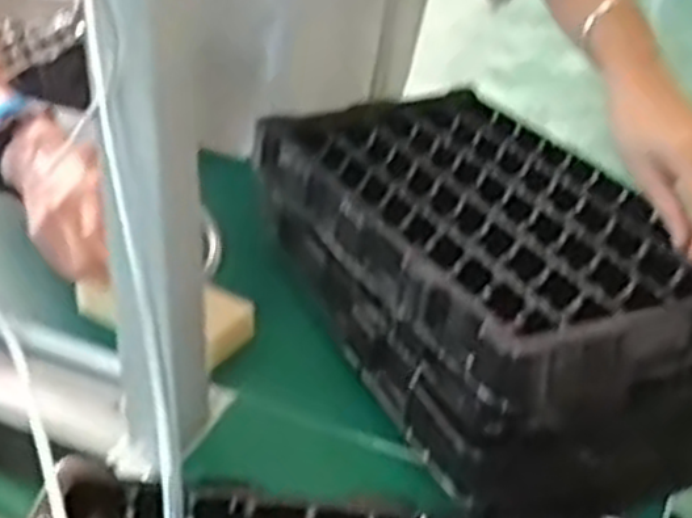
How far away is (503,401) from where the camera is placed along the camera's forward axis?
541 millimetres

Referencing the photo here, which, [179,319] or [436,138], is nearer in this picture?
[179,319]

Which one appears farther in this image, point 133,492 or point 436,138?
point 436,138

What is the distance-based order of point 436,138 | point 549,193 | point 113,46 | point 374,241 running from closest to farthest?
point 113,46 → point 374,241 → point 549,193 → point 436,138

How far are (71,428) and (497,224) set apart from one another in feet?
1.039

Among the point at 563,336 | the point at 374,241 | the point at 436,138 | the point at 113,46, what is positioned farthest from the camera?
the point at 436,138

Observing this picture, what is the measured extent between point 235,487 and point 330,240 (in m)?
0.191

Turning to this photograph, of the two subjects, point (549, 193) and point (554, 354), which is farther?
point (549, 193)

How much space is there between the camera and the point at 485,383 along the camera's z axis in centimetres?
54.2

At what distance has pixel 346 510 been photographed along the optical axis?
562 millimetres

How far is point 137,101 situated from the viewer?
0.504m

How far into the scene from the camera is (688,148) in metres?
0.646

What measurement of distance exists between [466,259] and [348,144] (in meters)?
0.182

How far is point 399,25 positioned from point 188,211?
0.479 meters

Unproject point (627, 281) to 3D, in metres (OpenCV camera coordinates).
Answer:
(0.168, 0.013, 0.616)

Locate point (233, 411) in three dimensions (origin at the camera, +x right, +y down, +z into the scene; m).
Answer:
(-0.073, 0.099, 0.679)

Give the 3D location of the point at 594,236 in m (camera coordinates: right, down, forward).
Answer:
(0.159, -0.014, 0.658)

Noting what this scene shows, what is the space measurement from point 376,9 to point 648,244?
439mm

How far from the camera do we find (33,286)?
0.756 metres

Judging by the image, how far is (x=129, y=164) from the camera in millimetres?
511

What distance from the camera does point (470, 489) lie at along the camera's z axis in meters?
0.565

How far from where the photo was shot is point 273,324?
0.716m

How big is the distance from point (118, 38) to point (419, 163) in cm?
30.4
